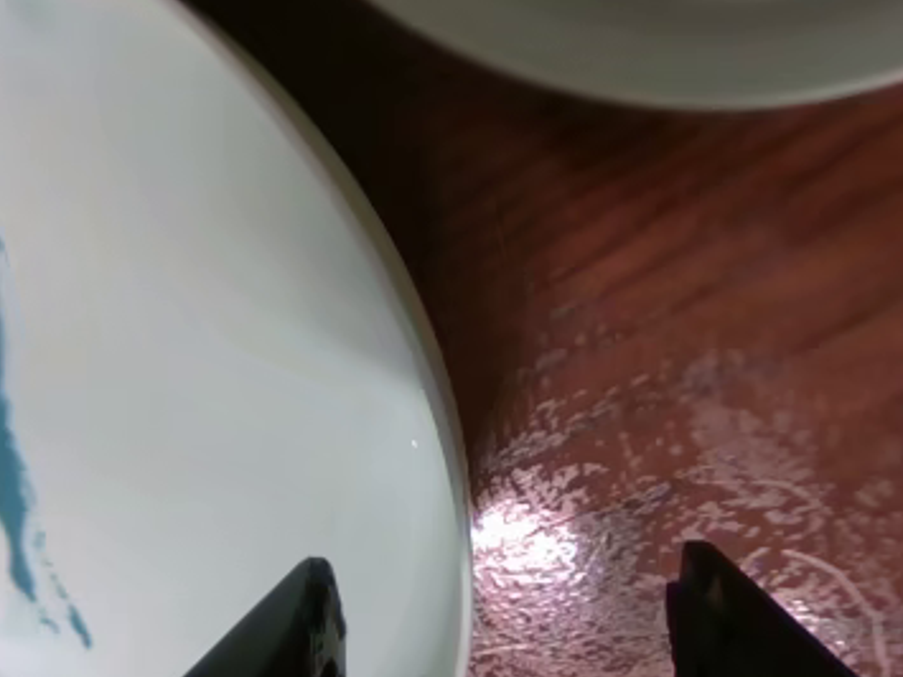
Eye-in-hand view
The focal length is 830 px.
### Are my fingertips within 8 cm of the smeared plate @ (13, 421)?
no

